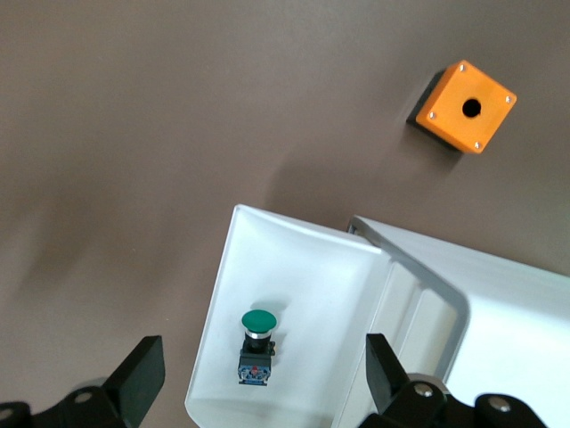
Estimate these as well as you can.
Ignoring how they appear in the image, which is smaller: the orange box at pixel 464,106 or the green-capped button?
The green-capped button.

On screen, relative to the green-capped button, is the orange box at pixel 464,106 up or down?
Up.

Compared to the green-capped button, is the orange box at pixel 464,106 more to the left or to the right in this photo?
Right.

